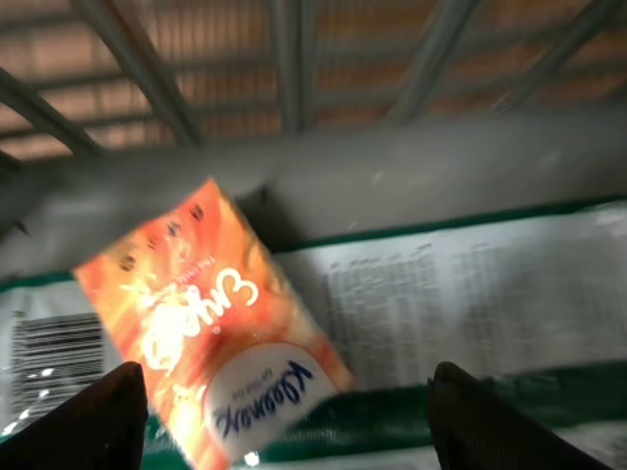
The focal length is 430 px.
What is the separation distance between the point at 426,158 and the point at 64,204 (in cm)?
13.7

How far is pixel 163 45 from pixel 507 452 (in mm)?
101

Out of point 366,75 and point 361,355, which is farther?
point 361,355

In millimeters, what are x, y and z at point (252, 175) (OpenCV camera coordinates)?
(-23, -22, 157)

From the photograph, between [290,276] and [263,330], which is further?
[290,276]

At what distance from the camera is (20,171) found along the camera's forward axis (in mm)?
146

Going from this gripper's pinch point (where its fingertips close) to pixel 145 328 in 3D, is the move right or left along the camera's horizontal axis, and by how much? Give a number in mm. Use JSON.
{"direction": "left", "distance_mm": 41}

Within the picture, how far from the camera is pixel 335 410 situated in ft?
0.467

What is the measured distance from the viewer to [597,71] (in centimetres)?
12.7

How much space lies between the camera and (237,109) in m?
0.126

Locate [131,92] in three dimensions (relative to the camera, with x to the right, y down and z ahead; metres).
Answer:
(-0.049, -0.038, 0.110)

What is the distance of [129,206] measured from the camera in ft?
0.511

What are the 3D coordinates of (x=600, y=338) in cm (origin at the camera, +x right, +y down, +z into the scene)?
(9.7, 3.5, 14.9)

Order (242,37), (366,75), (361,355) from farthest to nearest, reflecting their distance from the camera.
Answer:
(361,355) > (366,75) > (242,37)

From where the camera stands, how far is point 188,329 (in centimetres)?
11.8

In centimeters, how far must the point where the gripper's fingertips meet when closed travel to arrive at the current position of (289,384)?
2.4

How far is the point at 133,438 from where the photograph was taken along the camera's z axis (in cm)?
8.7

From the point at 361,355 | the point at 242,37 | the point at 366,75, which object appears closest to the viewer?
the point at 242,37

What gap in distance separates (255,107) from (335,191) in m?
0.047

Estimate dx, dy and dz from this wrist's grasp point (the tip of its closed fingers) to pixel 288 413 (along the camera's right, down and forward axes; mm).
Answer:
(0, 15, 21)

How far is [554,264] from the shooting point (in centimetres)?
15.3

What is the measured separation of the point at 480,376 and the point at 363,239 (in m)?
0.060

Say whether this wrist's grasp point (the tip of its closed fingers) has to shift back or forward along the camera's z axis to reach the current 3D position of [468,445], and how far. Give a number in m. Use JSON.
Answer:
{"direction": "back", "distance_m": 0.017}

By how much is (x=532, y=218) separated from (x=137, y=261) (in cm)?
13.5

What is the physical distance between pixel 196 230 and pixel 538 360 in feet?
0.397

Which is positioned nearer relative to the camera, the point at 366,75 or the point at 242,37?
the point at 242,37

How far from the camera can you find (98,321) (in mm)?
143
